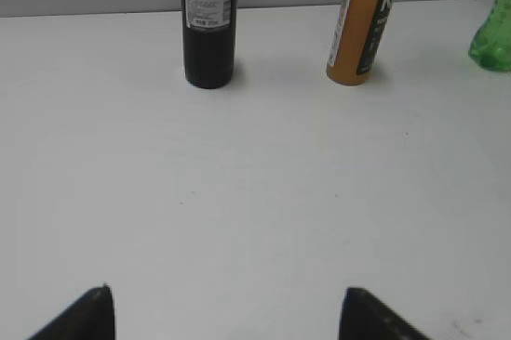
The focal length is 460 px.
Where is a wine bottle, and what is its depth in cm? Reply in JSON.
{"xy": [211, 38], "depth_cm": 51.4}
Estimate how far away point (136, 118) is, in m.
0.528
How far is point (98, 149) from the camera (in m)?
0.493
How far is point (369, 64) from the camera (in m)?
0.560
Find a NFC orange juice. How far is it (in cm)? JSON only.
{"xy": [362, 35], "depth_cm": 52.2}
